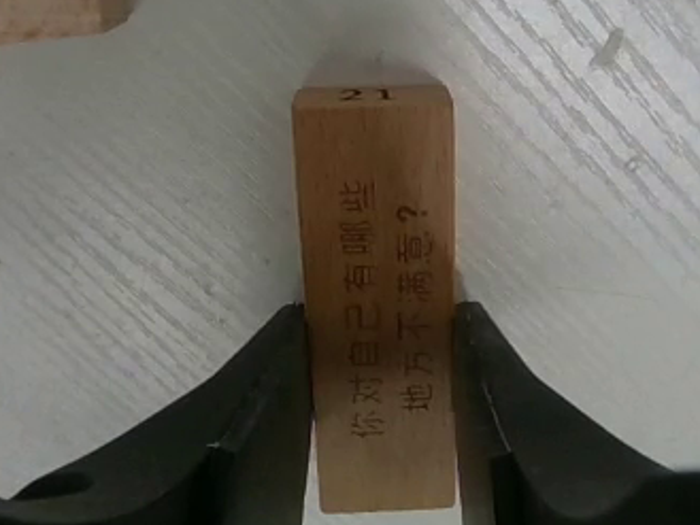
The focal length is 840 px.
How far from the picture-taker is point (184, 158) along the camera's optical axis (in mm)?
141

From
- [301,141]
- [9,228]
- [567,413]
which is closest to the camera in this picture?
[567,413]

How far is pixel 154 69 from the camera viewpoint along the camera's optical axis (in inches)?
5.33

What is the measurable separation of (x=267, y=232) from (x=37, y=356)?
0.159 ft

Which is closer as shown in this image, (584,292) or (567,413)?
(567,413)

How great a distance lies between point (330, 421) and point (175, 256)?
3.9 cm

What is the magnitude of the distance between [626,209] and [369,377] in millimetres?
53

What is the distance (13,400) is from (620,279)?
11.4 centimetres

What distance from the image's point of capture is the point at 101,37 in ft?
0.437

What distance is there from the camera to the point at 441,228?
0.131m

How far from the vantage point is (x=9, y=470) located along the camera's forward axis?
0.551 ft

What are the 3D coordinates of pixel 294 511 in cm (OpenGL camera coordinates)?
(-0.7, -3.4, -11.9)

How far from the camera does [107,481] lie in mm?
78

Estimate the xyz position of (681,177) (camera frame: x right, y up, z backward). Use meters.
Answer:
(0.058, 0.015, -0.142)

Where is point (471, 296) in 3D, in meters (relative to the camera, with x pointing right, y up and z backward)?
(0.022, -0.006, -0.152)

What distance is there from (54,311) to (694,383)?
0.394ft

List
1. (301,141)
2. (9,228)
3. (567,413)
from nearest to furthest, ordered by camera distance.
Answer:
(567,413) < (301,141) < (9,228)

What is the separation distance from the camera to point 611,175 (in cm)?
14.2

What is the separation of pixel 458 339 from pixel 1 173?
0.080 metres

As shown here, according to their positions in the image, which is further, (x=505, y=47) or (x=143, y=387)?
(x=143, y=387)

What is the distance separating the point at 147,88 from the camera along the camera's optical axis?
13.7 cm

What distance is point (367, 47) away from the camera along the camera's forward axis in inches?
5.26
